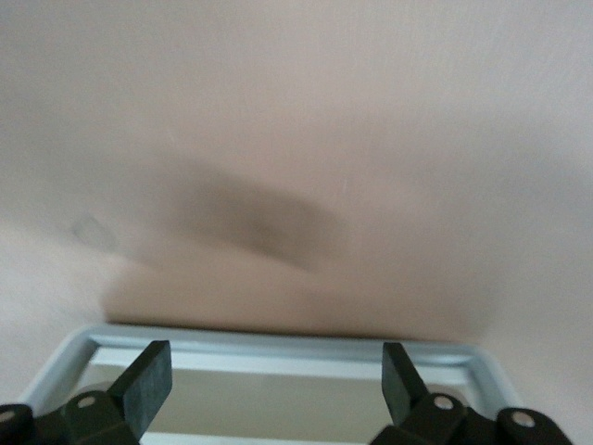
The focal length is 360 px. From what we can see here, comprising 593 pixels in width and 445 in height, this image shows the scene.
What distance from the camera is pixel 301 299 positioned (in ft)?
0.772

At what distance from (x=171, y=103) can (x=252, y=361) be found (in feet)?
0.538

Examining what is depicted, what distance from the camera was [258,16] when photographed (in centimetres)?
15.3

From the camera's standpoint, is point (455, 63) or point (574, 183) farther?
point (574, 183)

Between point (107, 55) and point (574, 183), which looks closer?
point (107, 55)

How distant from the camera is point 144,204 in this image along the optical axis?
20.3 cm

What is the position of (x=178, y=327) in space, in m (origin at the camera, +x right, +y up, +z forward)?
(-0.086, -0.072, 0.254)

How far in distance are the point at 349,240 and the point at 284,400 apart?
122 millimetres

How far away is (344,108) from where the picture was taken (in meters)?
0.171

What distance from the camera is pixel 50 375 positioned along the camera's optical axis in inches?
8.20

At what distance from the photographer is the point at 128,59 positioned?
6.44 inches

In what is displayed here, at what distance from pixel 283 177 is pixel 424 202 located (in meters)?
0.077

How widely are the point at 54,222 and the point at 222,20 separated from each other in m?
0.152

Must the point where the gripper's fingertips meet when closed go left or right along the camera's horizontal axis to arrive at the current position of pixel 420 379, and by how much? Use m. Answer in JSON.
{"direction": "right", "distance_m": 0.051}

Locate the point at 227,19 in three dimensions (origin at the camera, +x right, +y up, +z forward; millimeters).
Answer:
(-31, 89, 154)

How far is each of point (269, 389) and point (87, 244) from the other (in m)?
0.149

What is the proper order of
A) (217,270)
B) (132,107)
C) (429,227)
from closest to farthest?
1. (132,107)
2. (429,227)
3. (217,270)

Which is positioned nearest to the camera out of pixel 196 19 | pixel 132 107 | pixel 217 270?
pixel 196 19

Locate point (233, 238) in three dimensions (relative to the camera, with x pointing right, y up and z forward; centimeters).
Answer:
(-3.9, -0.7, 21.2)

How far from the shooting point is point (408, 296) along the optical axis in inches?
9.03

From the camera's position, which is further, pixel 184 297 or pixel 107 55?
pixel 184 297

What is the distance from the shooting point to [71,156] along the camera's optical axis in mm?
189

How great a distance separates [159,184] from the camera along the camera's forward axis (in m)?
0.196

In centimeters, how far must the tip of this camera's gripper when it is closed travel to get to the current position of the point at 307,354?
7.7

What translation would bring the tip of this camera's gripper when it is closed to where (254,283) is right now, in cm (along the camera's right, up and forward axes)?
(-1.8, 2.6, 6.5)

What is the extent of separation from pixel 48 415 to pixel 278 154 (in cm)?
13.7

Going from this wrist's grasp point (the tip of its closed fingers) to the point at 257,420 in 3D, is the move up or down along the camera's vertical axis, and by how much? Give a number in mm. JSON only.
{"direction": "down", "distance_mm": 73}
